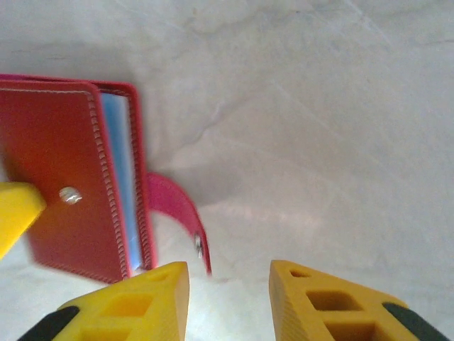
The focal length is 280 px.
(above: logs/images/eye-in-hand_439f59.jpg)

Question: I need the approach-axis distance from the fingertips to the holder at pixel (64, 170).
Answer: 1.7 inches ahead.

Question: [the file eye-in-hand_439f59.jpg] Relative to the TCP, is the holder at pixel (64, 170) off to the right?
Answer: No

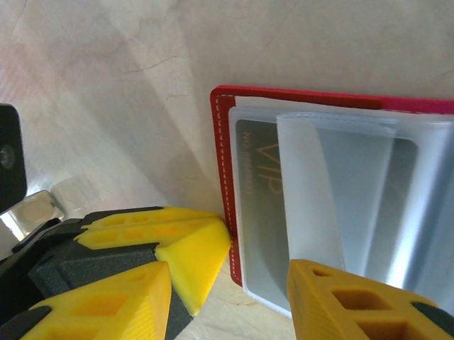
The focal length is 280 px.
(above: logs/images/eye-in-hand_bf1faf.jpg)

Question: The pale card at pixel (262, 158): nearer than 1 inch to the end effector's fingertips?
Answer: No

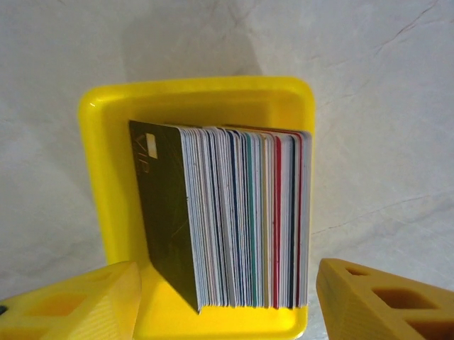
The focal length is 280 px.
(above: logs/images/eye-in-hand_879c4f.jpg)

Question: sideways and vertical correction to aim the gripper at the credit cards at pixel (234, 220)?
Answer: Translate 0.1 inches right and 0.2 inches up.

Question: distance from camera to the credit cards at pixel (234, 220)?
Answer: It's 4.4 inches away.

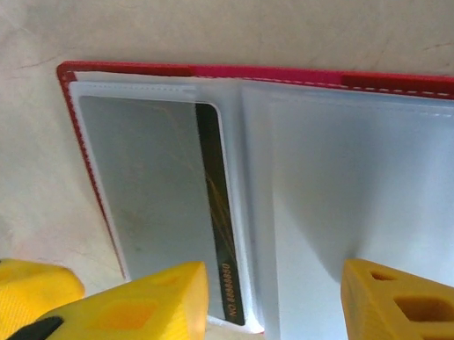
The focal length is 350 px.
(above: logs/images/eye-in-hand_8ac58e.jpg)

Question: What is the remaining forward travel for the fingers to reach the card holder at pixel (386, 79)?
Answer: Something like 0.4 inches.

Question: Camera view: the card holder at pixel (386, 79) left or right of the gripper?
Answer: Right for the card holder at pixel (386, 79).

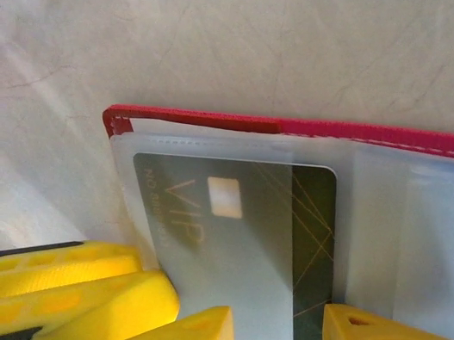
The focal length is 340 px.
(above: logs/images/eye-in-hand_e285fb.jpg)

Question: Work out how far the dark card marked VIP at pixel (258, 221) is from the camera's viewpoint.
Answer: Looks like 3.4 inches.

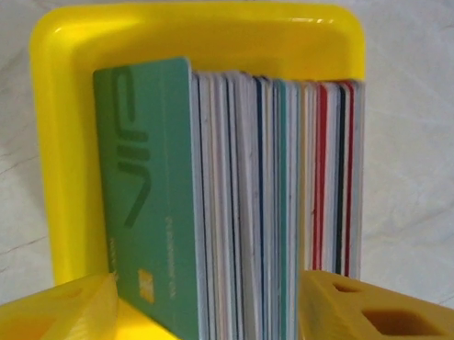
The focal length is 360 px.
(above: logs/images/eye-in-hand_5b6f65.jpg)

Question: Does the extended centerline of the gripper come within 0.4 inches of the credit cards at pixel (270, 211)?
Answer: No

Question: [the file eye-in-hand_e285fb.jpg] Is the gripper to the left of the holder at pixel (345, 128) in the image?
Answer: Yes

